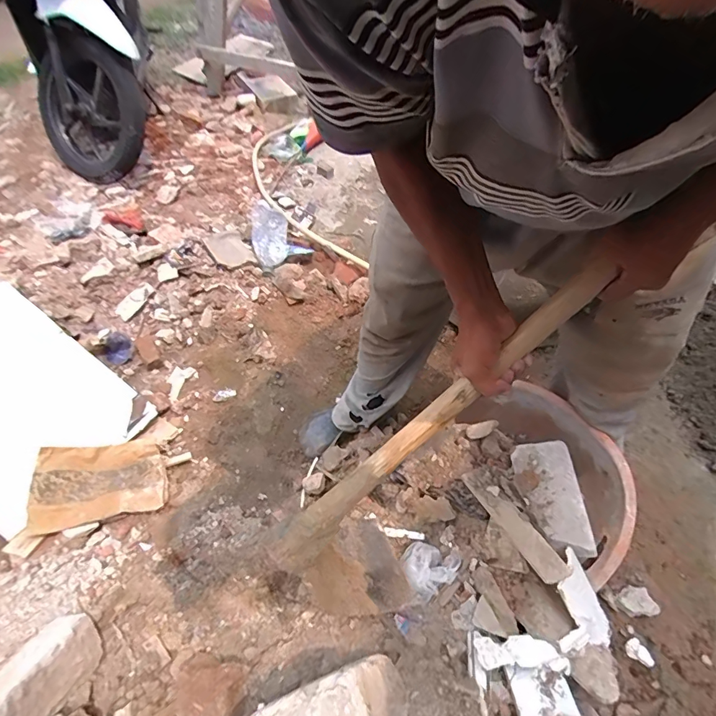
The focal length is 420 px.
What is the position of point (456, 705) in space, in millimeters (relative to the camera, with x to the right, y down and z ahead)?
(138, 485, 588)

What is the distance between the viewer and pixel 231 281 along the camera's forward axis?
1230 mm

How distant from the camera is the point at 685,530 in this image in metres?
0.89

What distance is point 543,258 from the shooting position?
597mm

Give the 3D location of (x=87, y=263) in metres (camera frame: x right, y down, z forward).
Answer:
(-0.757, -0.264, 1.178)

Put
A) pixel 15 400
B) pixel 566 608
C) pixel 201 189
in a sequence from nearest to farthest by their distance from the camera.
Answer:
1. pixel 566 608
2. pixel 15 400
3. pixel 201 189

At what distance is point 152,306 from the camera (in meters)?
1.21

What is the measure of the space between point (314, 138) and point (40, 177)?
1016 millimetres

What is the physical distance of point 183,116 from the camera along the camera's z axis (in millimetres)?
1908

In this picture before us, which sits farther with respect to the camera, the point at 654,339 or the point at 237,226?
the point at 237,226

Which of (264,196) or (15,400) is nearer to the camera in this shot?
(15,400)

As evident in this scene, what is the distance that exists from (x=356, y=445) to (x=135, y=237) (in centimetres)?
95.8

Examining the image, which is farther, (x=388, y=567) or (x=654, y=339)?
(x=388, y=567)

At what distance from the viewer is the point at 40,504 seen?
30.37 inches

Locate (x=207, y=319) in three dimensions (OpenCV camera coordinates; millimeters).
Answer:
(-433, -110, 1214)

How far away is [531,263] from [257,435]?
0.72 metres

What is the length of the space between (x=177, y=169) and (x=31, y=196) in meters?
0.49

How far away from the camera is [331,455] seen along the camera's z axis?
96.9 cm

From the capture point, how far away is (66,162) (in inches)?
64.32

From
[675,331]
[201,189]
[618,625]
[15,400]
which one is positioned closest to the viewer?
[675,331]

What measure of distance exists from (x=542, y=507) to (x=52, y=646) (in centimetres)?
77.6

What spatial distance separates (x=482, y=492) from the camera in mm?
736

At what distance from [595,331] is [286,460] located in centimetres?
68.8
